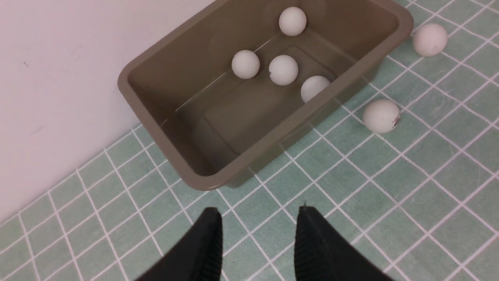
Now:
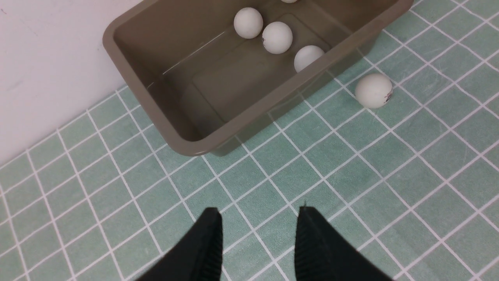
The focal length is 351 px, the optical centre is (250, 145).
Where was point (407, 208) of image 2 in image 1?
[424, 233]
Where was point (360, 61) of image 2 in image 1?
[365, 87]
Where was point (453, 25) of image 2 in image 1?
[456, 47]
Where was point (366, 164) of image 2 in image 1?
[379, 190]
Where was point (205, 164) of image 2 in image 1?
[219, 196]
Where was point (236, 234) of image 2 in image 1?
[253, 266]
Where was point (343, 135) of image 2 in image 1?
[354, 161]
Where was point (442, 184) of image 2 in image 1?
[458, 207]
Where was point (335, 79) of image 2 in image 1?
[342, 106]
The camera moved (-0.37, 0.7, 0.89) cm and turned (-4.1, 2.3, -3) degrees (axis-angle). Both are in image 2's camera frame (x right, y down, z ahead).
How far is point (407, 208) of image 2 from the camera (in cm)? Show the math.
Match in image 1: (424, 233)
Lens distortion: small
With the camera's turn undone = (424, 233) rotated by (4.1, -2.3, 3) degrees = (400, 214)
Parallax in x = 400 - 407 = -7 px, too small to triangulate
Depth by eye ≈ 36.3 cm
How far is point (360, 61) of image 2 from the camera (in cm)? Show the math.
Match in image 1: (365, 87)
Lens distortion: small
With the camera's turn undone = (365, 87) rotated by (4.1, -2.3, 3) degrees = (355, 68)
Parallax in y = 68 - 61 = 7 px, too small to triangulate
Depth by eye ≈ 45.2 cm
